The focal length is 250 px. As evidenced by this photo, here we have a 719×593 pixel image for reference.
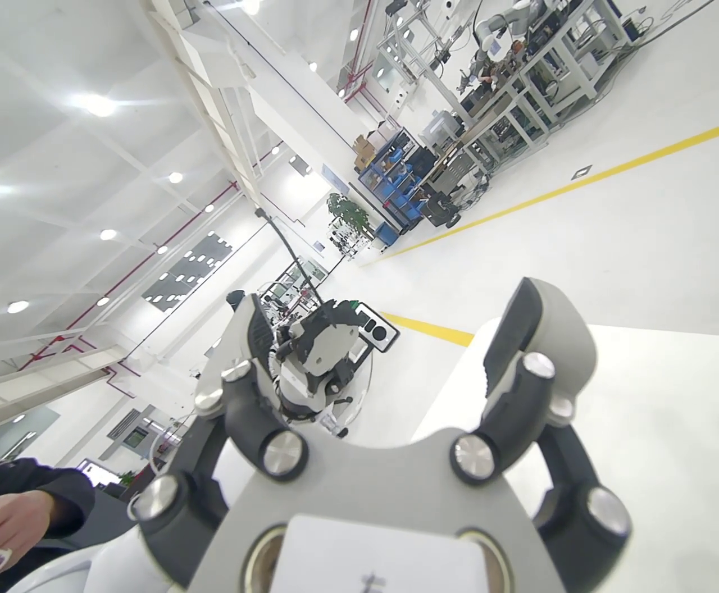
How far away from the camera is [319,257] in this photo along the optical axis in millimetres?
7570

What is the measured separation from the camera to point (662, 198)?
51.20 inches

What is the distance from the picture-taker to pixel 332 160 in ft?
16.42

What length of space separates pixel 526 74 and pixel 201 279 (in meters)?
8.13

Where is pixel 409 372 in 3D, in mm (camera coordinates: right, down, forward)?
(221, 725, 1915)

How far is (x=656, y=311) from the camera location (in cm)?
97.6

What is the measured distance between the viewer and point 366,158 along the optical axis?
4947 millimetres

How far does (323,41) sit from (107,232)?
20.946 feet

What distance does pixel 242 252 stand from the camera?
7207 mm

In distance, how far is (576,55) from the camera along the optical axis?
9.151ft

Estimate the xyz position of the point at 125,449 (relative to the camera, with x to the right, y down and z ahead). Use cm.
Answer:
(-542.6, 365.8, 530.7)

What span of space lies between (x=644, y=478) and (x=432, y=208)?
150.19 inches

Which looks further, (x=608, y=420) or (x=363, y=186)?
(x=363, y=186)

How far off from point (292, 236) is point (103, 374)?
5521mm

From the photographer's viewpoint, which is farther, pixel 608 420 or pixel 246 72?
pixel 246 72

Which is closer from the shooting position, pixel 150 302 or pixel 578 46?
pixel 578 46

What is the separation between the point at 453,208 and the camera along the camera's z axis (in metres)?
3.74
